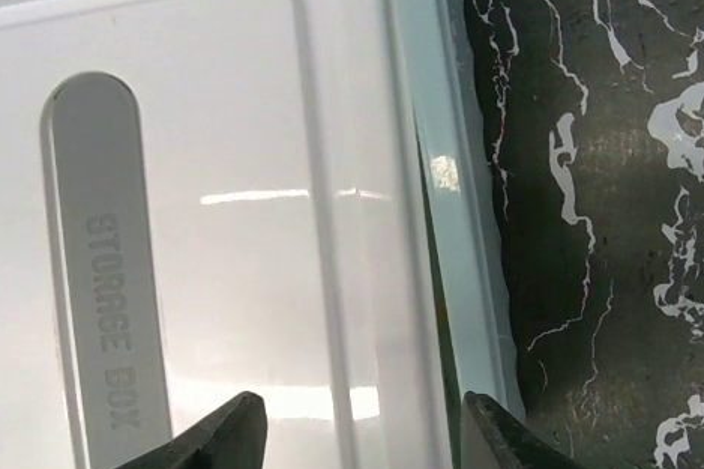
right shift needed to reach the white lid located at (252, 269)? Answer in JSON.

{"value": false}

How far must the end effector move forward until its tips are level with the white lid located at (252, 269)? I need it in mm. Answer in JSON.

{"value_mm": 66}

